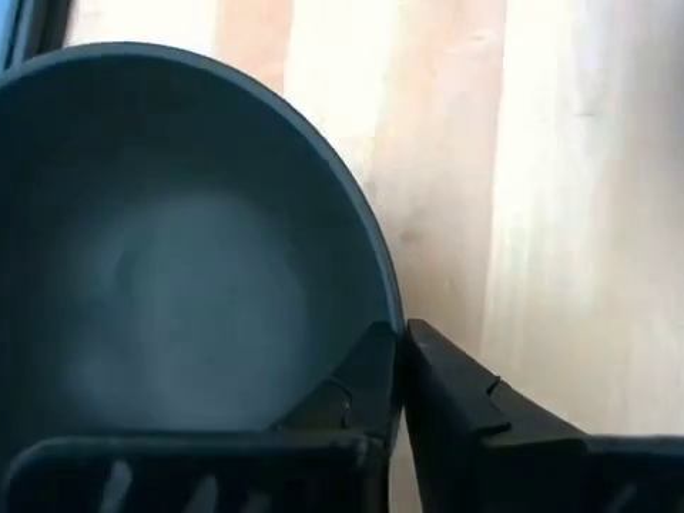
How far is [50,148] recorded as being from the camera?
0.129 meters

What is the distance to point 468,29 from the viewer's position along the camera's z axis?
0.180 metres

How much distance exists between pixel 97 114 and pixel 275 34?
11.3 cm

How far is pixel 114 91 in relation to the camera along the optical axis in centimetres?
12.0

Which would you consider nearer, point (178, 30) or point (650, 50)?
point (650, 50)

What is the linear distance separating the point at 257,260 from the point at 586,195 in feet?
0.371

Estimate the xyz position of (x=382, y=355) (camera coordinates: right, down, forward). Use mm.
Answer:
(7, 18, 83)

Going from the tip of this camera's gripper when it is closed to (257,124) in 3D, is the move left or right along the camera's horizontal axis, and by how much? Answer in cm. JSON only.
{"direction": "left", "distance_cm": 3.6}

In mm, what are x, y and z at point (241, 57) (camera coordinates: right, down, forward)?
(-47, -93, 218)

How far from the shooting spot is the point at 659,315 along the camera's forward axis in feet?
0.468

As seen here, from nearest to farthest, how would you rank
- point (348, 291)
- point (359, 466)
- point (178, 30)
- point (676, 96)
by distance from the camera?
point (359, 466), point (348, 291), point (676, 96), point (178, 30)

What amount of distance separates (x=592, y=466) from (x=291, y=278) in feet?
0.367

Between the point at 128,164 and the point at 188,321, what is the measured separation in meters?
0.051

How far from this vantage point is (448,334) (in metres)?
0.166

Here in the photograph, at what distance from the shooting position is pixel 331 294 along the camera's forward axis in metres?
0.132

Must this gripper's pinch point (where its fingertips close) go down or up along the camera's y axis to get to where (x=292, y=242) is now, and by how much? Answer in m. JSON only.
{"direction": "up", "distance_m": 0.024}

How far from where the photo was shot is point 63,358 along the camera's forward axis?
147 mm

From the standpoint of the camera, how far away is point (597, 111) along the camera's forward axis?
0.158 m

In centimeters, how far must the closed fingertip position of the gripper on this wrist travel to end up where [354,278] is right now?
2.3

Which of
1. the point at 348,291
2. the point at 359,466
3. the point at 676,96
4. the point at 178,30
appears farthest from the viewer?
the point at 178,30

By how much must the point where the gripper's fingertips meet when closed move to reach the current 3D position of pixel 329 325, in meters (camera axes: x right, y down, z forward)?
(-0.017, 0.000, 0.024)

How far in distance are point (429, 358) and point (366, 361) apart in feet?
0.037

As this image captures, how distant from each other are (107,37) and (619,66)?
0.248 metres

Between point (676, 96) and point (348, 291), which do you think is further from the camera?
point (676, 96)

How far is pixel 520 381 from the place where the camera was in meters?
0.155

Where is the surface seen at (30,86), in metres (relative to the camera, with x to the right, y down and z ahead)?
(-0.076, -0.042, 0.115)
